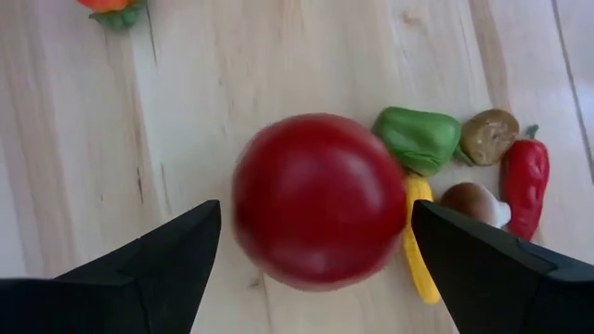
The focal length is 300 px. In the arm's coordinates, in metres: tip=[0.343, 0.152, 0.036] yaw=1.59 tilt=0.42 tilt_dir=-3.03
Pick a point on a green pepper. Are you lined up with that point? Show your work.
Green pepper: pixel (419, 137)
Where the gripper would land: (324, 215)
Gap right in the image: about 0.043 m
Gap up in the image: about 0.031 m
Image right, in the arm's axes = (cos(yaw), sin(yaw)) = (cos(1.59), sin(1.59)) = (-0.019, 1.000)
Image up, in the arm's axes = (-sin(yaw), cos(yaw)) = (-1.000, -0.019)
Move = gap right * image right + gap up * image up = 0.043 * (-0.019, 1.000) + 0.031 * (-1.000, -0.019) = (-0.032, 0.042) m
Goal = tip + move = (0.343, 0.152) + (-0.032, 0.042) = (0.311, 0.194) m
Length of the move = sqrt((-0.032)^2 + 0.042^2) = 0.053 m
Lined up (within 0.02 m)? 0.053 >= 0.02, so no
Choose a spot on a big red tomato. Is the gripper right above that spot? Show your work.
Big red tomato: pixel (316, 200)
Where the gripper would land: (324, 215)
Gap right in the image: about -0.004 m
Gap up in the image: about 0.006 m
Image right, in the arm's axes = (cos(yaw), sin(yaw)) = (cos(1.59), sin(1.59)) = (-0.019, 1.000)
Image up, in the arm's axes = (-sin(yaw), cos(yaw)) = (-1.000, -0.019)
Move = gap right * image right + gap up * image up = -0.004 * (-0.019, 1.000) + 0.006 * (-1.000, -0.019) = (-0.006, -0.004) m
Goal = tip + move = (0.343, 0.152) + (-0.006, -0.004) = (0.337, 0.148) m
Length of the move = sqrt((-0.006)^2 + (-0.004)^2) = 0.007 m
Lined up (within 0.02 m)? 0.007 < 0.02, so yes
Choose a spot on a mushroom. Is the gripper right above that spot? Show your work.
Mushroom: pixel (472, 200)
Where the gripper would land: (324, 215)
Gap right in the image: about 0.068 m
Gap up in the image: about 0.004 m
Image right, in the arm's axes = (cos(yaw), sin(yaw)) = (cos(1.59), sin(1.59)) = (-0.019, 1.000)
Image up, in the arm's axes = (-sin(yaw), cos(yaw)) = (-1.000, -0.019)
Move = gap right * image right + gap up * image up = 0.068 * (-0.019, 1.000) + 0.004 * (-1.000, -0.019) = (-0.005, 0.068) m
Goal = tip + move = (0.343, 0.152) + (-0.005, 0.068) = (0.338, 0.220) m
Length of the move = sqrt((-0.005)^2 + 0.068^2) = 0.068 m
Lined up (within 0.02 m)? 0.068 >= 0.02, so no
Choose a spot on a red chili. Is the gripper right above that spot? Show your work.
Red chili: pixel (525, 186)
Where the gripper would land: (324, 215)
Gap right in the image: about 0.097 m
Gap up in the image: about 0.010 m
Image right, in the arm's axes = (cos(yaw), sin(yaw)) = (cos(1.59), sin(1.59)) = (-0.019, 1.000)
Image up, in the arm's axes = (-sin(yaw), cos(yaw)) = (-1.000, -0.019)
Move = gap right * image right + gap up * image up = 0.097 * (-0.019, 1.000) + 0.010 * (-1.000, -0.019) = (-0.012, 0.097) m
Goal = tip + move = (0.343, 0.152) + (-0.012, 0.097) = (0.331, 0.249) m
Length of the move = sqrt((-0.012)^2 + 0.097^2) = 0.098 m
Lined up (within 0.02 m)? 0.098 >= 0.02, so no
